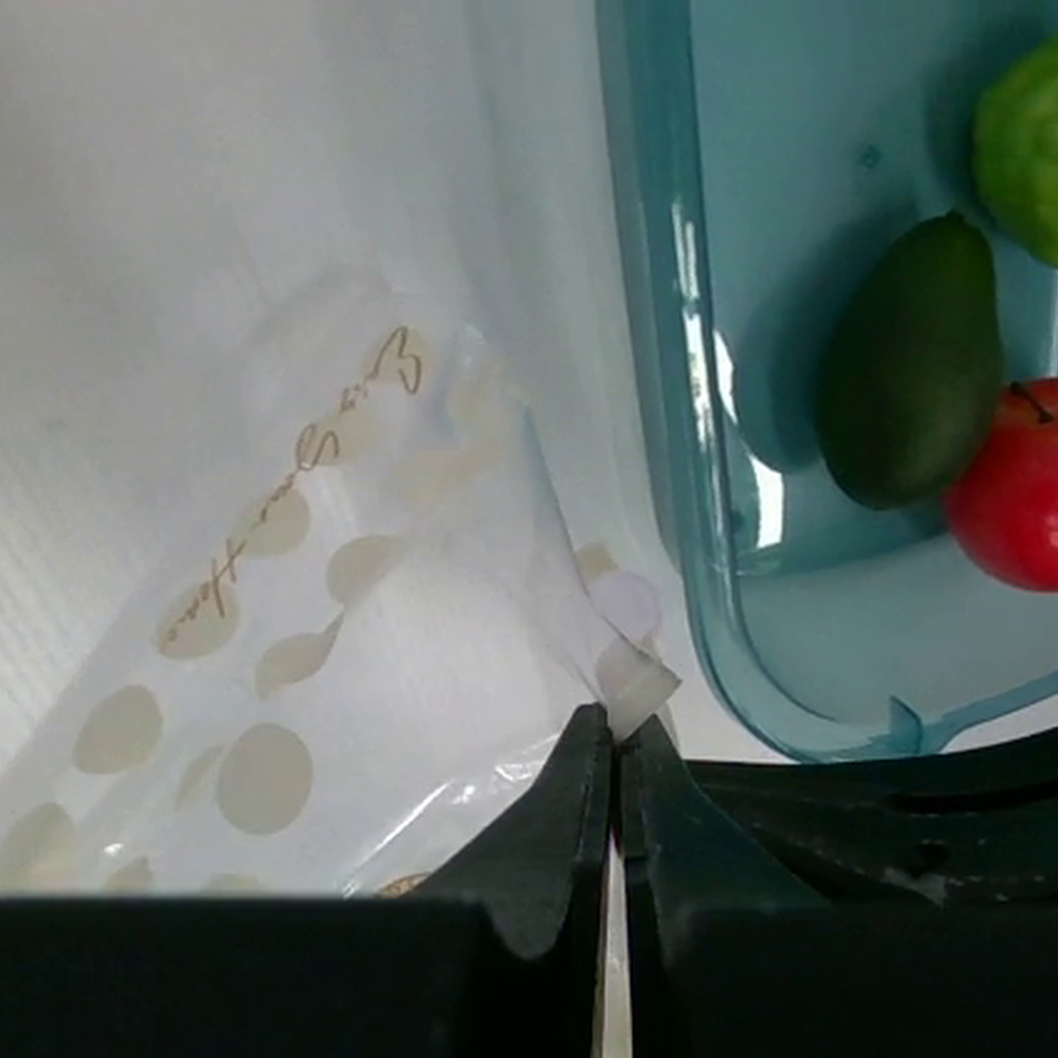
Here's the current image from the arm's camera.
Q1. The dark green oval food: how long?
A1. Maybe 100 mm.

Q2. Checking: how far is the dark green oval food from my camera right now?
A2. It's about 309 mm away.

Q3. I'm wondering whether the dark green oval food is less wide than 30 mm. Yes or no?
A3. No.

